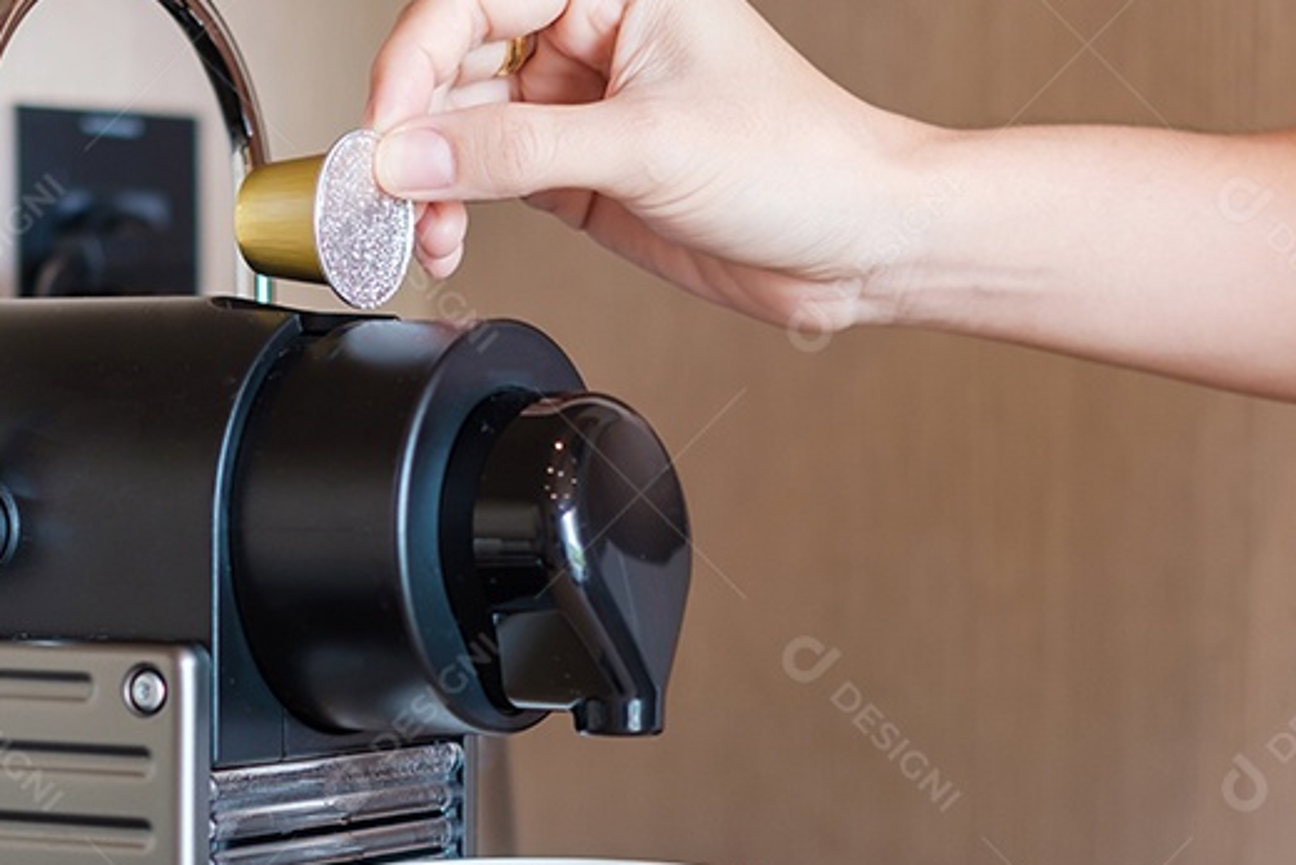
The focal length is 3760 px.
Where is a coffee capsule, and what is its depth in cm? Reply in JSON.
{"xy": [330, 223], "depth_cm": 72.3}
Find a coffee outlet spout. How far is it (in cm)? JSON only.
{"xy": [457, 537], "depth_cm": 69.7}
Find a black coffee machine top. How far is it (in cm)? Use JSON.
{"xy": [178, 502], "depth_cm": 69.8}
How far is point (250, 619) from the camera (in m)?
0.704
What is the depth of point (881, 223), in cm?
85.1
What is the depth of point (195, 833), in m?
0.695
